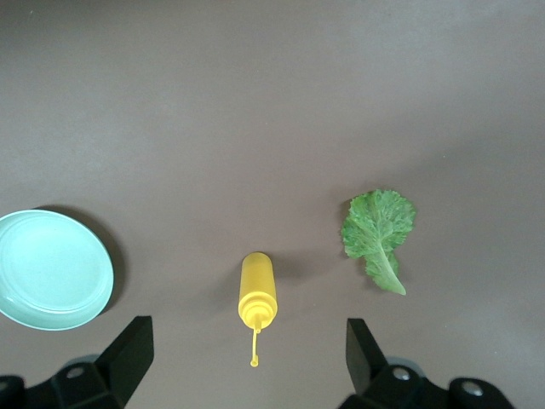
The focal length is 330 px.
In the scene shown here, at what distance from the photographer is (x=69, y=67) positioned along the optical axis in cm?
44.9

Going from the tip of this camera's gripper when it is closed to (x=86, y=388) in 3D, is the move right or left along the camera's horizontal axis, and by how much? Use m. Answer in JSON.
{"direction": "left", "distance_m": 0.045}

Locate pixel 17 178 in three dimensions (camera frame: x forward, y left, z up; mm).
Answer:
(483, 380, 40)

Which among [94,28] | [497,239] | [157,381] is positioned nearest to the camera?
[94,28]

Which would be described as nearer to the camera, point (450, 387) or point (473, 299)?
point (450, 387)

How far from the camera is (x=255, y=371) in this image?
22.99 inches

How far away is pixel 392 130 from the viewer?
0.489 metres

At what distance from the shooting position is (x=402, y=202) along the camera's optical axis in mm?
509

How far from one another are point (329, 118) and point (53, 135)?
15.72 inches

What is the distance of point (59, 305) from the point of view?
0.528 m

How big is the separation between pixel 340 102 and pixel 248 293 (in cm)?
29.6

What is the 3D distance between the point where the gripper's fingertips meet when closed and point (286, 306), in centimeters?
40.7

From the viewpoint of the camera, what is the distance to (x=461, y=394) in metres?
0.093

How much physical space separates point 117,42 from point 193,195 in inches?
9.17

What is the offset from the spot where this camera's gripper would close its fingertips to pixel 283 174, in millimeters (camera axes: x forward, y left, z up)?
(335, -25, 107)

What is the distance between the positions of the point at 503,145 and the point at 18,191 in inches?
29.08

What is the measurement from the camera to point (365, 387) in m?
0.116

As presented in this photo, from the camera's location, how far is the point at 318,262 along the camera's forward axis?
0.537m

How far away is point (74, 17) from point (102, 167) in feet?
0.658

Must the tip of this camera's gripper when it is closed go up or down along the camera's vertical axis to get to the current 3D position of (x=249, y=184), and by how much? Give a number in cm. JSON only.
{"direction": "up", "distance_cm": 9.2}

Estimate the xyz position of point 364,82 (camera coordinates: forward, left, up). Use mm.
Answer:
(470, -128, 177)

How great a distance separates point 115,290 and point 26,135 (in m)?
0.266

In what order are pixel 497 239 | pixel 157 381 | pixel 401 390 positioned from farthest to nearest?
pixel 157 381
pixel 497 239
pixel 401 390

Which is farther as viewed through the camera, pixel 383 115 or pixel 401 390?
pixel 383 115

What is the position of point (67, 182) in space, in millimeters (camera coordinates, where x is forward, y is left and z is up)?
(487, 308, 34)

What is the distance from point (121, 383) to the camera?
0.119 m

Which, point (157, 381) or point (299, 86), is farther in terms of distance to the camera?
point (157, 381)
